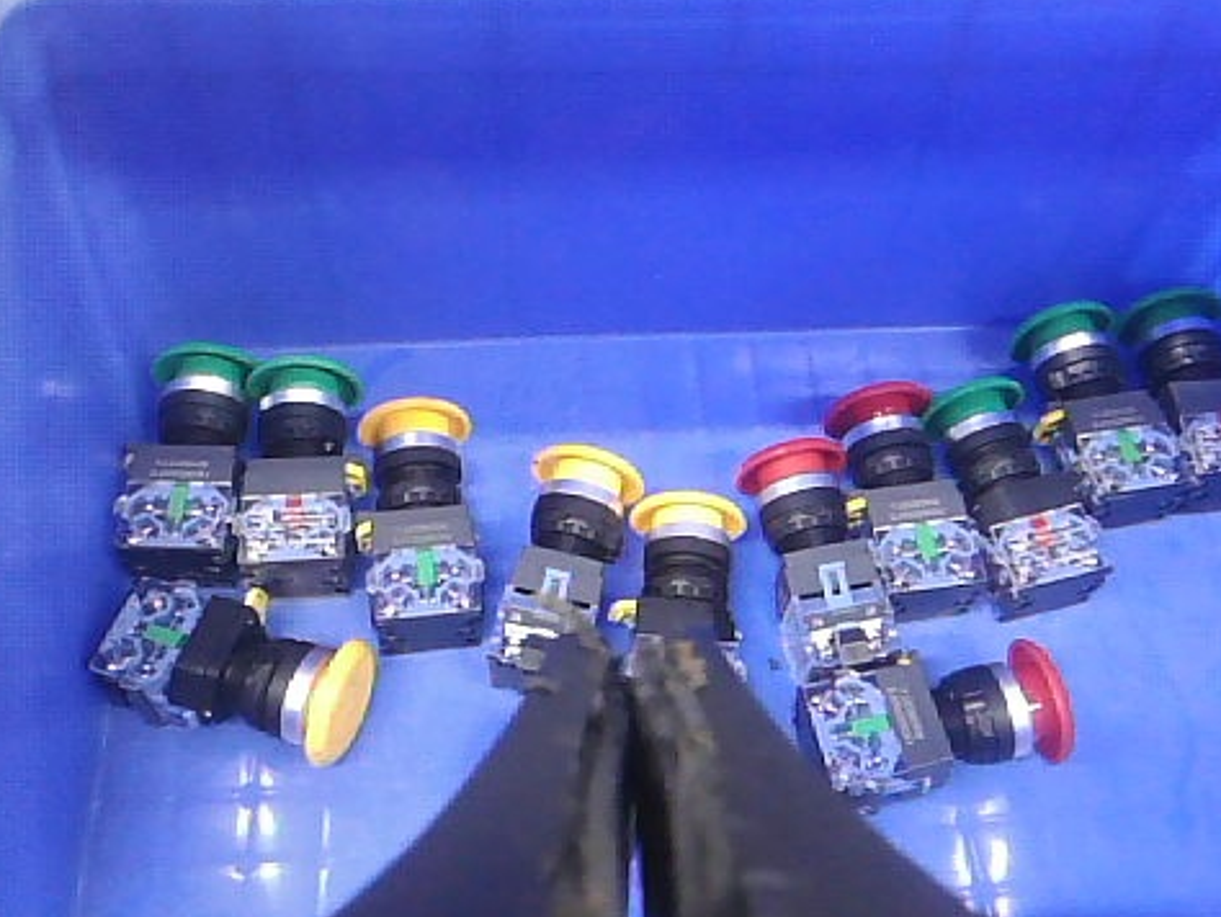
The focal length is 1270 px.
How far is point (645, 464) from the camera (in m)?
0.453
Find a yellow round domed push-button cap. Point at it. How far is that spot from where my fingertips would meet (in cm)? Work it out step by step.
Where the fingertips would meet: at (621, 792), depth ≈ 11.6 cm
Yellow round domed push-button cap: at (341, 696), depth ≈ 37.0 cm
Forward = object depth - fingertip depth = 37.0 - 11.6 = 25.4 cm
Right of the fingertips ≈ -8.2 cm
Down from the fingertips ≈ 4.4 cm
Distance = √(forward² + right² + down²) = √(25.4² + (-8.2)² + 4.4²) = 27.1 cm
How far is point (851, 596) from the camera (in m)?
0.395
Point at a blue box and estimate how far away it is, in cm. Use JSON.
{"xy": [642, 225], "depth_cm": 43.2}
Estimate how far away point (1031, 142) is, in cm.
41.7
